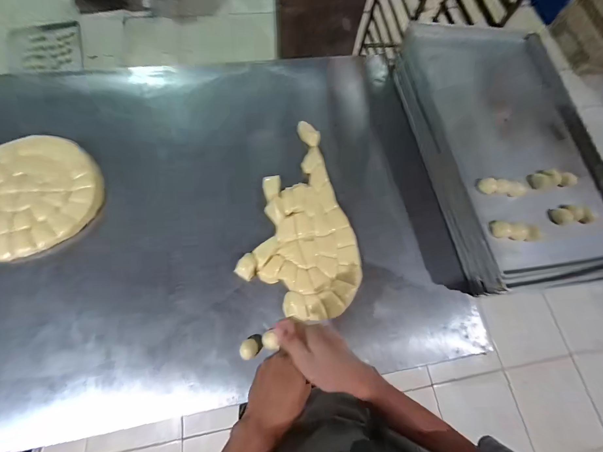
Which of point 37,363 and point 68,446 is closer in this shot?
point 37,363

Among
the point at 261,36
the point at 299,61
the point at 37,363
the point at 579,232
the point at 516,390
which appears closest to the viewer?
the point at 37,363

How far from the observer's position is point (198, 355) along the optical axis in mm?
525

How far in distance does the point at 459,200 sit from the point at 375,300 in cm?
30.6

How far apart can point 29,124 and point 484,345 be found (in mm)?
1234

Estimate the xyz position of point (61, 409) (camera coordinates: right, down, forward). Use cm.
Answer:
(-45.0, 34.3, 48.1)

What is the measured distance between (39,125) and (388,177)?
0.929 meters

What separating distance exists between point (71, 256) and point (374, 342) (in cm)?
68.1

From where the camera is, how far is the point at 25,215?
562mm

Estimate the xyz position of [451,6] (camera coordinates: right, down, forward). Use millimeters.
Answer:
(1075, -1583, 1846)

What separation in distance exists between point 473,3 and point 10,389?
267.3 centimetres

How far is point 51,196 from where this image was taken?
58.4 cm

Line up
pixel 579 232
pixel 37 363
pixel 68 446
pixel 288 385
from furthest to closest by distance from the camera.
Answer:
pixel 68 446 → pixel 579 232 → pixel 37 363 → pixel 288 385

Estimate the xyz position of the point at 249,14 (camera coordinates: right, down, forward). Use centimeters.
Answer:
(-45.6, -184.9, 224.7)

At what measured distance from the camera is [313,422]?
13.50 inches

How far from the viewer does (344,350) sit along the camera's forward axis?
348 millimetres

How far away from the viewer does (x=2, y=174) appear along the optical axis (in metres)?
0.596

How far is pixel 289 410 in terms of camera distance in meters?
0.318

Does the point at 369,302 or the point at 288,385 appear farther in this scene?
the point at 369,302

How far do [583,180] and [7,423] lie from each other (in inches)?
55.47

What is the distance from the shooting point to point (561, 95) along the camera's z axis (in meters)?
0.741

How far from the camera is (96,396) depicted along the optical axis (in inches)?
19.42

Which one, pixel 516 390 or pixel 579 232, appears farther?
pixel 516 390
